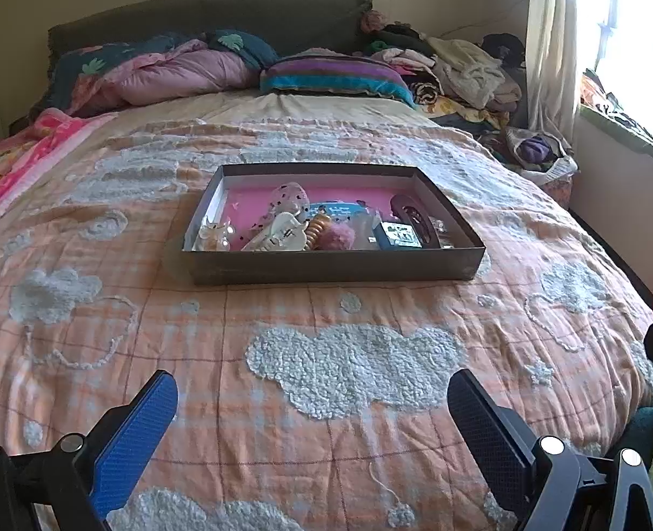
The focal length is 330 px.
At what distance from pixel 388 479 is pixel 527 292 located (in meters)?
0.270

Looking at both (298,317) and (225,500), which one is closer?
(225,500)

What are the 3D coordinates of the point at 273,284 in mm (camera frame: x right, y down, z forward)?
(-50, 17, 312)

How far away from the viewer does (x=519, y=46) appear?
153.2 centimetres

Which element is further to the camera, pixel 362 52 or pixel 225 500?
pixel 362 52

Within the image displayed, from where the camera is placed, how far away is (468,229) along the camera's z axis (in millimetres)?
356

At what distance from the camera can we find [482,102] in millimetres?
1529

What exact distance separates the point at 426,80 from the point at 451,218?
4.964ft

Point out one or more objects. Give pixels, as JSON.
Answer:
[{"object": "pink floor", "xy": [261, 203]}]

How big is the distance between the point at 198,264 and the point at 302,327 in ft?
0.369

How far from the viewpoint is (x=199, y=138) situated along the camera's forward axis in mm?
634

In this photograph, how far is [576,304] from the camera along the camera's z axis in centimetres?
32.8

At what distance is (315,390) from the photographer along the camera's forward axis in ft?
0.760

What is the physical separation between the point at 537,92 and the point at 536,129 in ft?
0.750

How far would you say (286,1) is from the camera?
5.217 ft

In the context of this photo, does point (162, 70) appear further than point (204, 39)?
No

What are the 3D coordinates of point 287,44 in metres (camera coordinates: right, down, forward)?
(-0.217, -1.359, 1.703)

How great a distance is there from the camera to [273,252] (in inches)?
11.44
